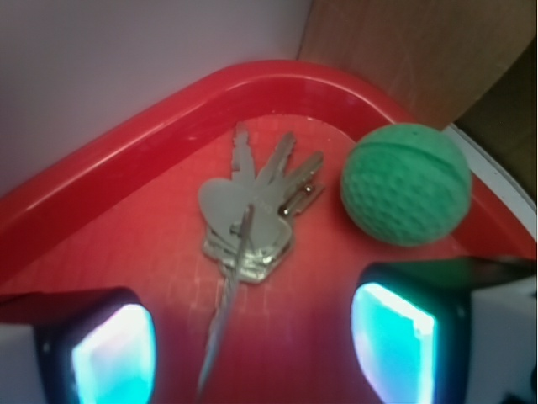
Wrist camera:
Prompt: Tell me the distance between the silver keys @ (x=248, y=215) and the teal-green ball @ (x=405, y=184). Round it. Say it as you would aloud.
Response: five centimetres

Prompt: teleop here, will the teal-green ball fit between the pads at 1.8 centimetres open?
Response: no

Prompt: Depth of the red tray from the viewer? Round it. Say it as you would aloud.
Response: ten centimetres

Prompt: Out of the teal-green ball and the silver keys, which is closer in?
Response: the teal-green ball

